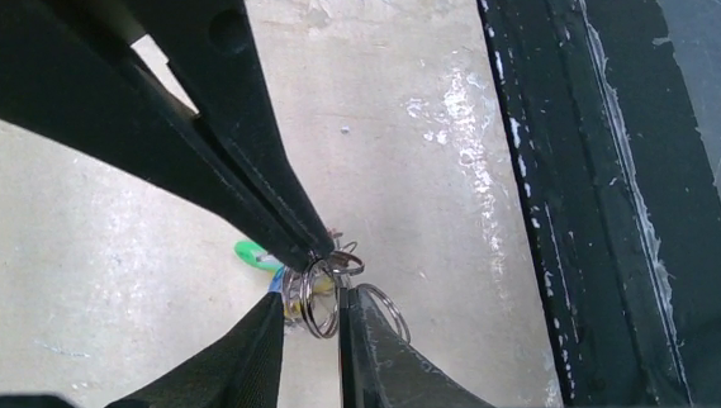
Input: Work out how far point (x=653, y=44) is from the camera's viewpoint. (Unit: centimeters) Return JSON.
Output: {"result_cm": 34.5}
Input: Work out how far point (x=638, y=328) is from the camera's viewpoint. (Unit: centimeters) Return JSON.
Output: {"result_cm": 30.2}
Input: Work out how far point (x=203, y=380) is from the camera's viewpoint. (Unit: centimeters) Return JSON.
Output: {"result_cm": 8.4}
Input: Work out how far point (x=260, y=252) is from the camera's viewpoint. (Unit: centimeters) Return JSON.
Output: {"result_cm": 31.2}
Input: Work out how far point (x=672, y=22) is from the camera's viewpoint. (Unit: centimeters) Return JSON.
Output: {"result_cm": 35.0}
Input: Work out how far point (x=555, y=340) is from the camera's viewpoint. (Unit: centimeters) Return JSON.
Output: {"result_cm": 30.3}
